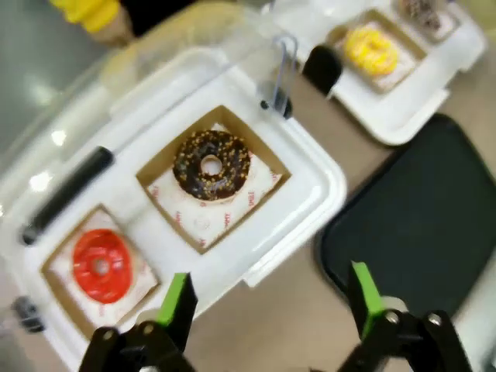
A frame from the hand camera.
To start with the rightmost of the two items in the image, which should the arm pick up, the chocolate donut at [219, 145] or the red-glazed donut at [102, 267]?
The chocolate donut
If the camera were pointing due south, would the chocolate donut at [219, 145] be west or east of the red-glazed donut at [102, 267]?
West
